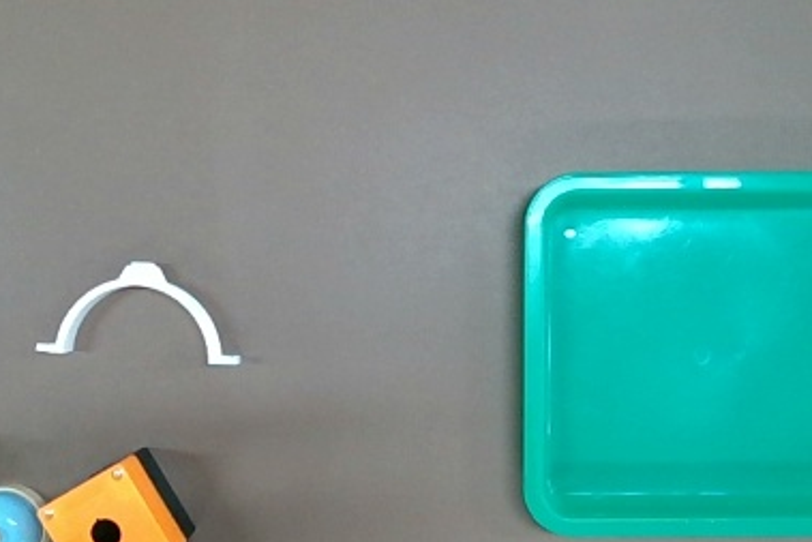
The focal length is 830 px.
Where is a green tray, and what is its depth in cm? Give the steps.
Pixel: (757, 343)
Edge pixels: (758, 172), (758, 534)
Span in the image = 534 - 172 = 362 px
True span ~ 26.3 cm
Distance = focal length * true span / span in the image = 830 * 26.3 / 362 = 60.3 cm
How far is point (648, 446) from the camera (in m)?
0.630
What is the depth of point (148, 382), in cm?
63.7
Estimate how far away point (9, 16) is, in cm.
61.8
